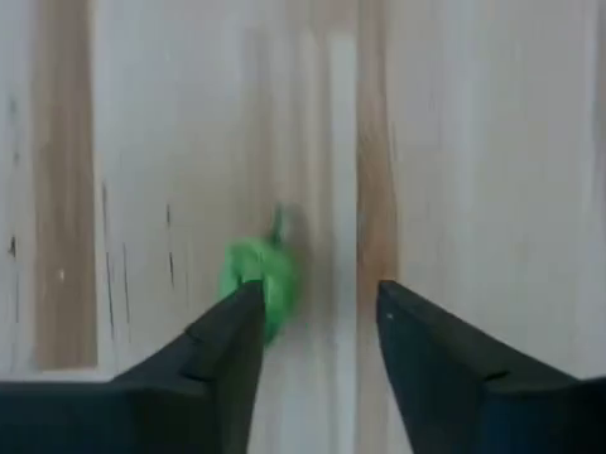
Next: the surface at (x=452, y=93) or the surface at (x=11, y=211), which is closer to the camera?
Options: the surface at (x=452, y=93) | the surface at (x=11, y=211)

the surface at (x=11, y=211)

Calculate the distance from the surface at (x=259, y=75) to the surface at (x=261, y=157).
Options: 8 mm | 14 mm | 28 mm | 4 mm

28 mm

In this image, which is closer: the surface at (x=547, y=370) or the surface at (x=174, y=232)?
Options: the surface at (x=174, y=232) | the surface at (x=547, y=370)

the surface at (x=547, y=370)

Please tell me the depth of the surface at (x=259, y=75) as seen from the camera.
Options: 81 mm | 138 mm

138 mm

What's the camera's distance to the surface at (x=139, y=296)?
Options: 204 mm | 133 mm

133 mm

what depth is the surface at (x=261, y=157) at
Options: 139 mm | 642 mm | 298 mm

139 mm

